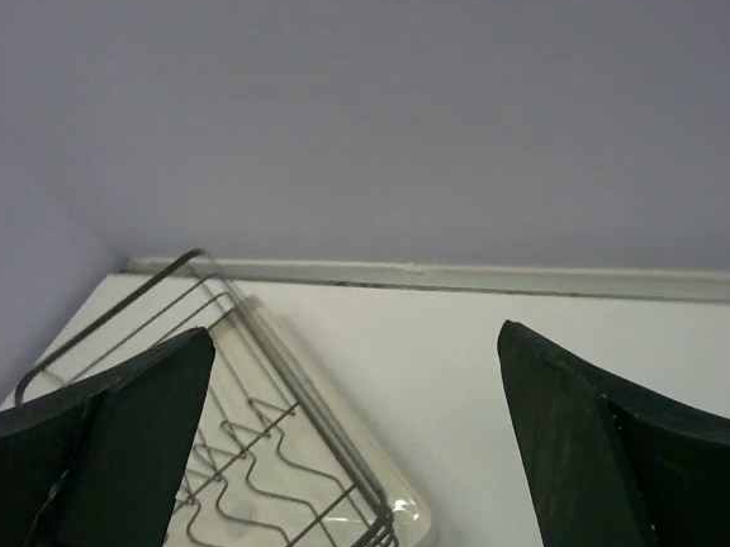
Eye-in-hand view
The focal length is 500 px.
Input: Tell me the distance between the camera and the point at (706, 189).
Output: 40.6 cm
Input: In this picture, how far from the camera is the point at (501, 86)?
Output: 40.2 cm
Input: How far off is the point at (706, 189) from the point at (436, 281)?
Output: 29.3 cm
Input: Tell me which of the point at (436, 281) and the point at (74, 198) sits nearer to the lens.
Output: the point at (436, 281)
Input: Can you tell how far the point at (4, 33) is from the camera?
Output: 56.9 cm
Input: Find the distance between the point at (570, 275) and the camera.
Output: 53.2 cm
